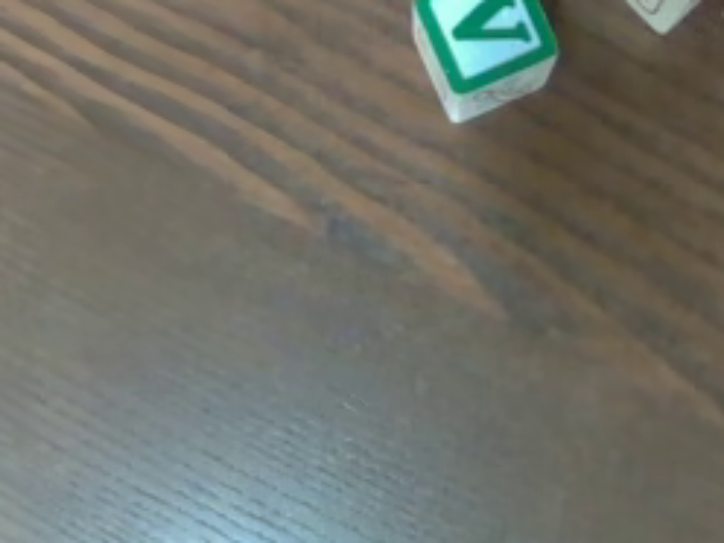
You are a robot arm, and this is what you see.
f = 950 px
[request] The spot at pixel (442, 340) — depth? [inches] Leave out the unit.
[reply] 10.8
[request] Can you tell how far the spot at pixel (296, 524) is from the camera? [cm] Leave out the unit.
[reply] 27.3
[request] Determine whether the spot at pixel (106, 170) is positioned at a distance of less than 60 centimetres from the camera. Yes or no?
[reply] yes
